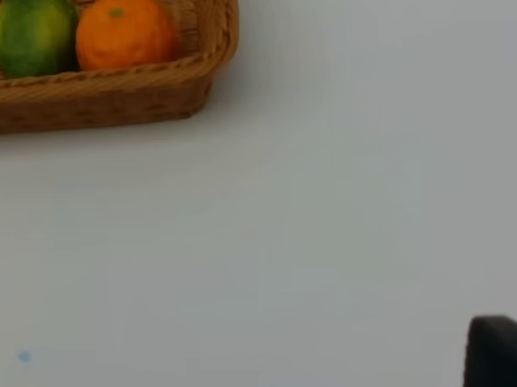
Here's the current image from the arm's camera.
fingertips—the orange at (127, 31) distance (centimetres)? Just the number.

42.5

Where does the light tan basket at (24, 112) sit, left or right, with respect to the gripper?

left

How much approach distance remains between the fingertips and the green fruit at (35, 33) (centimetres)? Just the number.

43.6

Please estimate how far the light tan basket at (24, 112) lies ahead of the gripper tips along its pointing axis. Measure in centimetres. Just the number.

41.0

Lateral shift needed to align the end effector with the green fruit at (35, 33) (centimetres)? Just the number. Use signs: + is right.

-10.1

